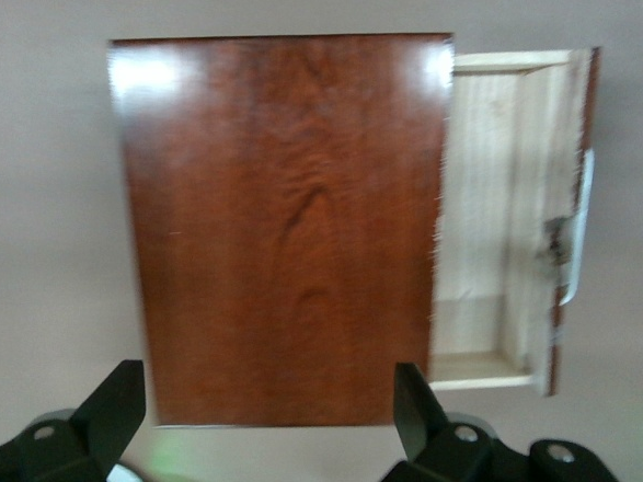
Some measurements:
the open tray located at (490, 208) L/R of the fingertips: right
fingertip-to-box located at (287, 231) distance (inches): 7.7
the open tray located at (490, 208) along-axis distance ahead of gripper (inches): 10.9
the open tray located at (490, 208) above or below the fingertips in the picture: above
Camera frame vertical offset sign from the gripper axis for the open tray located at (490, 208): up
